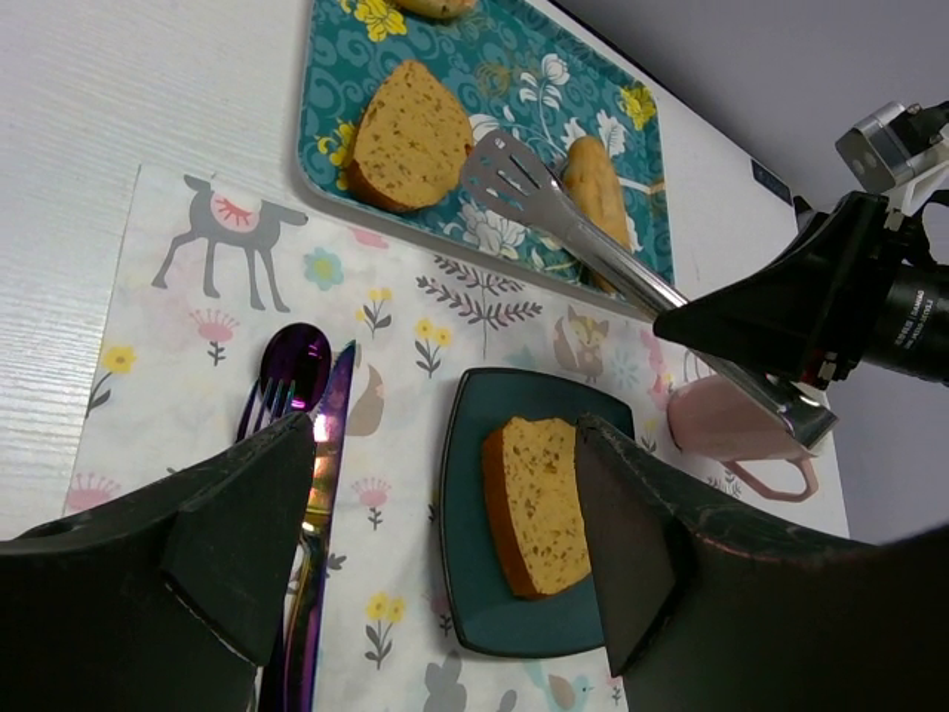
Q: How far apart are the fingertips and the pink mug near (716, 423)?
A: 15.8 inches
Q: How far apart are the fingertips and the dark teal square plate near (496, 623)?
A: 9.6 inches
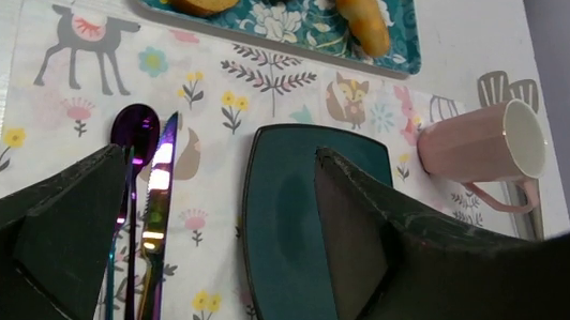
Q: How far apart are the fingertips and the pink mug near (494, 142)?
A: 15.0 inches
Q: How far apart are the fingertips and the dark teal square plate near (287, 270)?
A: 9.9 inches
